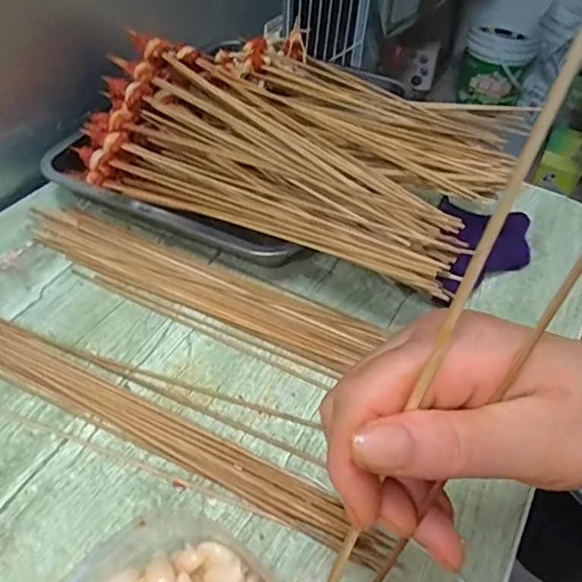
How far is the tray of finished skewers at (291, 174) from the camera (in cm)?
59.4
